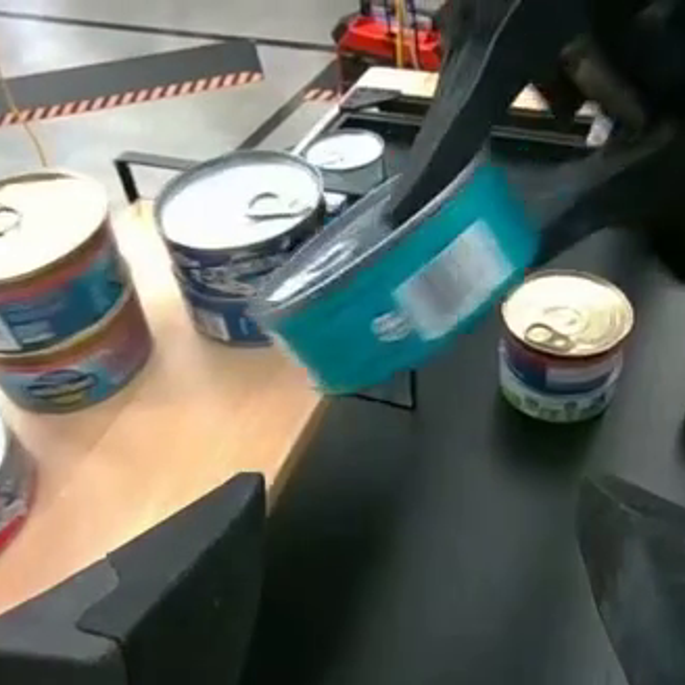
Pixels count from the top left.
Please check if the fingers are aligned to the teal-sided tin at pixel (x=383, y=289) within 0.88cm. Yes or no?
no
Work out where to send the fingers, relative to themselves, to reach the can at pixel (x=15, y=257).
left 15.4cm, up 0.9cm and forward 18.1cm
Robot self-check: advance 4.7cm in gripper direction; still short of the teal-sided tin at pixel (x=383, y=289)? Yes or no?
yes
